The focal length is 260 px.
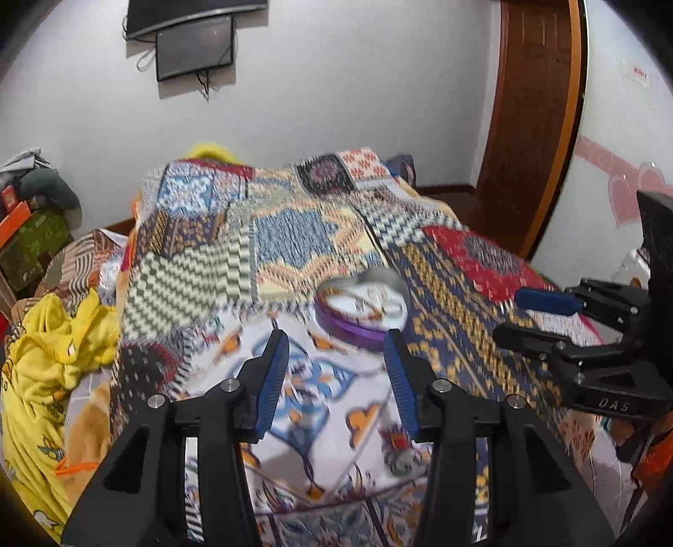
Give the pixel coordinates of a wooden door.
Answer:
(534,105)

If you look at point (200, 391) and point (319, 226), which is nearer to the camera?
point (200, 391)

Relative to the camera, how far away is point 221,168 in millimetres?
624

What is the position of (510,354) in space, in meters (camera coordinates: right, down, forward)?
(0.182, 0.088, 0.216)

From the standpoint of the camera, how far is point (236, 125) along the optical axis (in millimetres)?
1125

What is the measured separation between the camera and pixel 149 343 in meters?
0.23

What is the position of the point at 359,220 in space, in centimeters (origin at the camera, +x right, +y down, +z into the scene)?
(3.5, -7.9, 40.2)

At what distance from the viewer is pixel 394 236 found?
1.289 ft

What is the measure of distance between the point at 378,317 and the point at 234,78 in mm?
1354

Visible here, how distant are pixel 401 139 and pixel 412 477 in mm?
1779

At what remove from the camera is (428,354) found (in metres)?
0.23

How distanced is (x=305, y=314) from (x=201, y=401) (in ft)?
0.67

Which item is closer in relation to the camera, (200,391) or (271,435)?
(271,435)

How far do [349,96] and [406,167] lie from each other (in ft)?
1.76

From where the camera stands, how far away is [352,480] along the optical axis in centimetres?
13.1

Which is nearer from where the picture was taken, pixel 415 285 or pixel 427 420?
pixel 427 420

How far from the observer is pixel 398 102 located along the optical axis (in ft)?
4.41

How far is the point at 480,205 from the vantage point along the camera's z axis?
1924 mm
